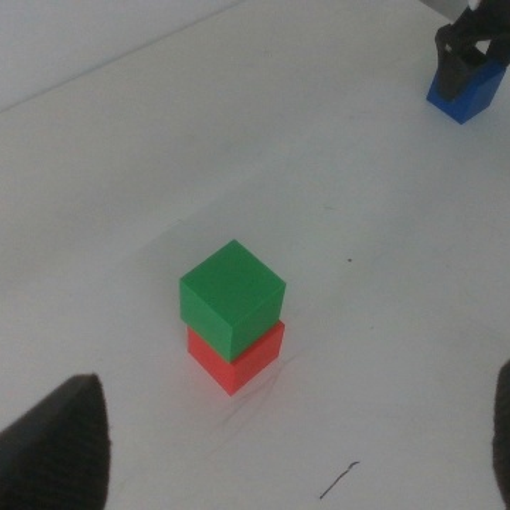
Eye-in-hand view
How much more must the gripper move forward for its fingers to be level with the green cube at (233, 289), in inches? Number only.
10.7
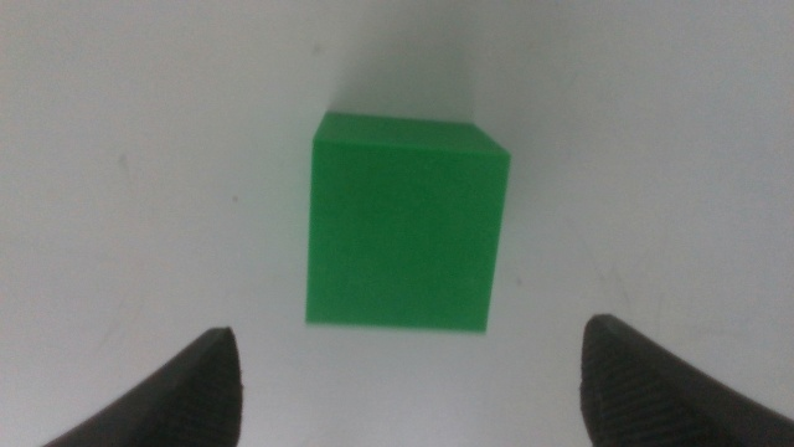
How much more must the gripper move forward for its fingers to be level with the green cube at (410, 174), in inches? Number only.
1.3
